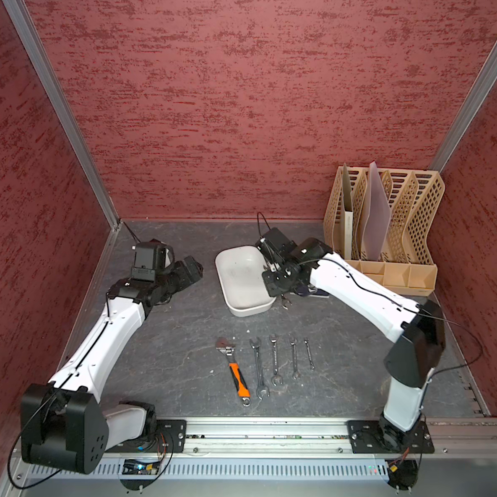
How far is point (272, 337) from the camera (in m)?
0.921
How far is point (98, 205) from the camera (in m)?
1.161
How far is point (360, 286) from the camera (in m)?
0.505
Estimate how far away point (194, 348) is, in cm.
90.0
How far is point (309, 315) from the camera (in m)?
0.980
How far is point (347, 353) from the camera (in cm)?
89.8
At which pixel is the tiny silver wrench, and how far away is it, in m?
(311, 364), 0.875 m
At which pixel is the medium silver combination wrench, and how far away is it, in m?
(277, 380), 0.842 m
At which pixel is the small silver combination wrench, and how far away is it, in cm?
(294, 352), 89.4 cm
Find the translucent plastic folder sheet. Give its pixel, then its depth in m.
(376, 225), 1.021 m
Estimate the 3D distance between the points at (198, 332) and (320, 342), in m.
0.374
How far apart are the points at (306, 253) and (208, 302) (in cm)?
51.3
